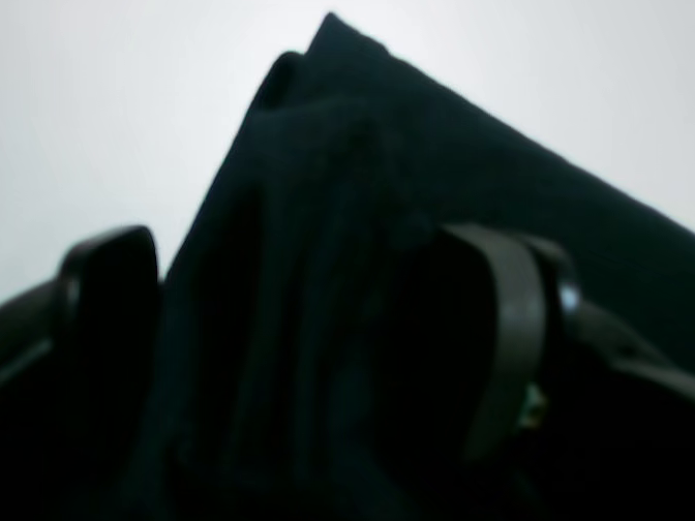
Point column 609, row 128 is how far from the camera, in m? approx. 0.167 m
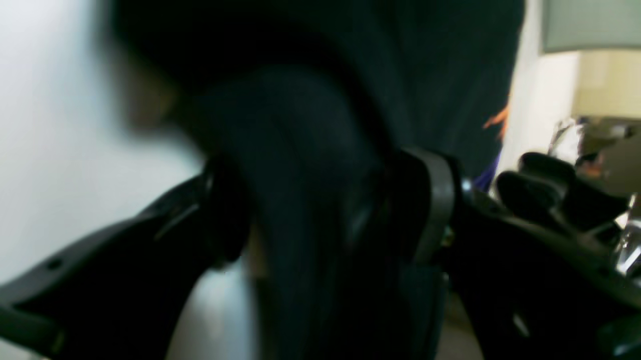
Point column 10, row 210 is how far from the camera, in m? approx. 0.067 m
